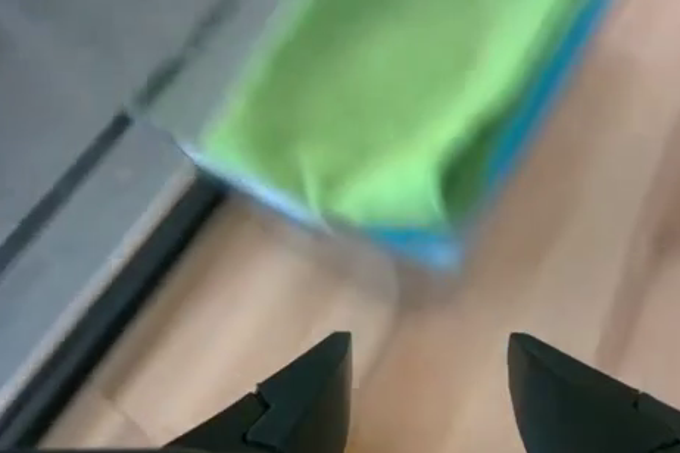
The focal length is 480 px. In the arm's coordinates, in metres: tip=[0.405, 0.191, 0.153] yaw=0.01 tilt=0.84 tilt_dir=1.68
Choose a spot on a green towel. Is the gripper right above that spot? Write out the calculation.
Green towel: pixel (371, 97)
Where the gripper would land: (441, 441)
Error right in the picture ≈ -0.027 m
Error up in the picture ≈ 0.168 m
Picture right, in the arm's axes = (cos(yaw), sin(yaw)) = (cos(0.01), sin(0.01)) = (1.000, 0.010)
Picture up, in the arm's axes = (-sin(yaw), cos(yaw)) = (-0.010, 1.000)
Move = error right × picture right + error up × picture up = -0.027 × (1.000, 0.010) + 0.168 × (-0.010, 1.000) = (-0.029, 0.168) m
New position = tip + move = (0.405, 0.191) + (-0.029, 0.168) = (0.376, 0.359) m
Length of the move = √((-0.029)² + 0.168²) = 0.170 m
Lined up (within 0.02 m)? 0.170 ≥ 0.02, so no
